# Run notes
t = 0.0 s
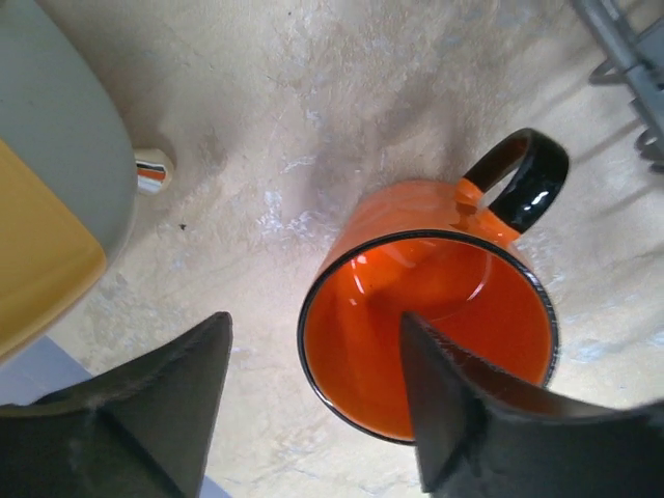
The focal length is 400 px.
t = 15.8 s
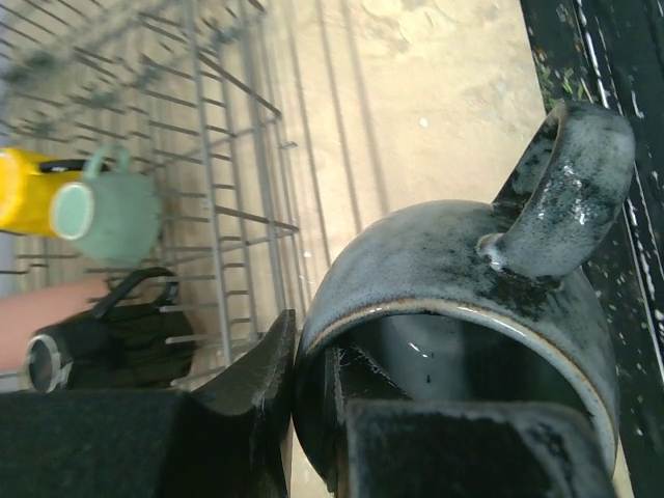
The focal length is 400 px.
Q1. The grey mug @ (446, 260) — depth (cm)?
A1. 9.6 cm

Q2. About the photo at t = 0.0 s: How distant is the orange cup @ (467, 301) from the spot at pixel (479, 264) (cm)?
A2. 2.1 cm

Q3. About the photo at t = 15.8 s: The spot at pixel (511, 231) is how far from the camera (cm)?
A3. 9.1 cm

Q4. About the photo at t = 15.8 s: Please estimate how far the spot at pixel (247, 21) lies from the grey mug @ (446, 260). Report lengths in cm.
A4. 45.7 cm

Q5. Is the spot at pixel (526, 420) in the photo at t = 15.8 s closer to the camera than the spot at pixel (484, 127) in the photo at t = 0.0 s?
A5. yes

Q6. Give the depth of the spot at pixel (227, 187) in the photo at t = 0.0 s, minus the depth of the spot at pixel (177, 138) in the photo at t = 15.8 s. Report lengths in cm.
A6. -25.2 cm

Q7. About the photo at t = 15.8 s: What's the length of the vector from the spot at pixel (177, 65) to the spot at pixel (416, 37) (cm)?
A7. 28.5 cm

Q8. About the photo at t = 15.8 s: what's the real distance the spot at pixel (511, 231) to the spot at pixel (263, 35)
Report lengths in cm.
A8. 43.5 cm

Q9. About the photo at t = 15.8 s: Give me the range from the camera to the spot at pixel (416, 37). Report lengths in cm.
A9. 37.3 cm

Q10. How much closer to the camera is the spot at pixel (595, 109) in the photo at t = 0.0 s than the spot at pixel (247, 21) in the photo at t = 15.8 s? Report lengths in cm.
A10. 27.3 cm

